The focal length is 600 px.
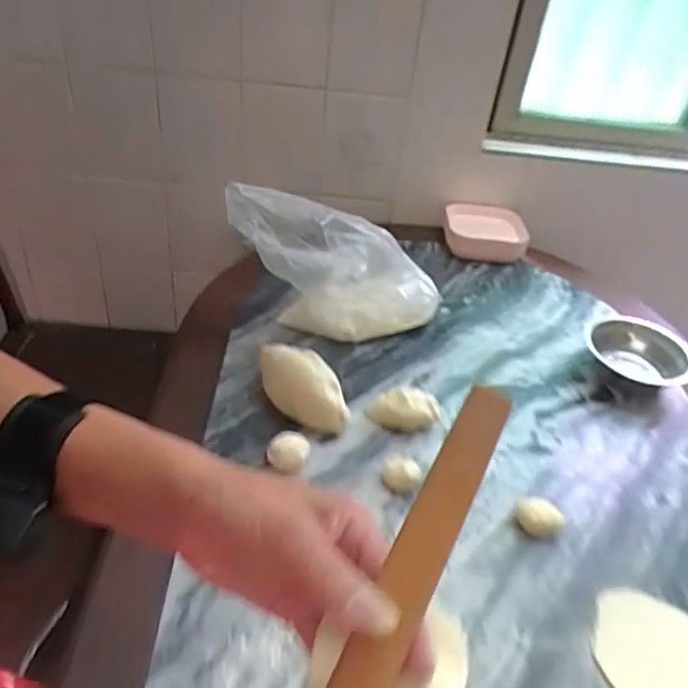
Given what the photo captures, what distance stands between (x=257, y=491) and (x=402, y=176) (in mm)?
1021

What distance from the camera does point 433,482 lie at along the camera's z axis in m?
0.274

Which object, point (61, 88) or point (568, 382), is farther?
point (61, 88)

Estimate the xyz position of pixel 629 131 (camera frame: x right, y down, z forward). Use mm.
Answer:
(607, -452, 1282)

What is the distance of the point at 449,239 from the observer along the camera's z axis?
1.232 meters

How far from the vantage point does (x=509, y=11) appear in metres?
1.053

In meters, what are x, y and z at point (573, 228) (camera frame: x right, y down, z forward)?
(0.539, -0.272, 1.414)

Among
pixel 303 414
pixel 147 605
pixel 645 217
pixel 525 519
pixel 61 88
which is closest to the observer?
pixel 147 605

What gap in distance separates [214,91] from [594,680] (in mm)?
1062

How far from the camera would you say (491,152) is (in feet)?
4.087

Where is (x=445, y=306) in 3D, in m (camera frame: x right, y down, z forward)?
(0.177, -0.065, 1.047)

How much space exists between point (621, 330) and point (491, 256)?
1.096 feet

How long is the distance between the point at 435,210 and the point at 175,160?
548 mm

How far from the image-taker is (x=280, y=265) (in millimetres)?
831

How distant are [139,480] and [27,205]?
1248mm

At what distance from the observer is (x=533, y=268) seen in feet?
3.856

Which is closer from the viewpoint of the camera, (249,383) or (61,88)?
(249,383)

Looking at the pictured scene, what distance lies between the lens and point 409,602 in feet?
0.868

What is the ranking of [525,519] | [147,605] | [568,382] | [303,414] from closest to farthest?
[147,605] → [525,519] → [303,414] → [568,382]

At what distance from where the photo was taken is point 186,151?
1192mm

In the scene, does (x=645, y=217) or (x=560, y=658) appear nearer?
(x=560, y=658)

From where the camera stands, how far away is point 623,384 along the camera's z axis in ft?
2.924

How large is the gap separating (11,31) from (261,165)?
47.7cm
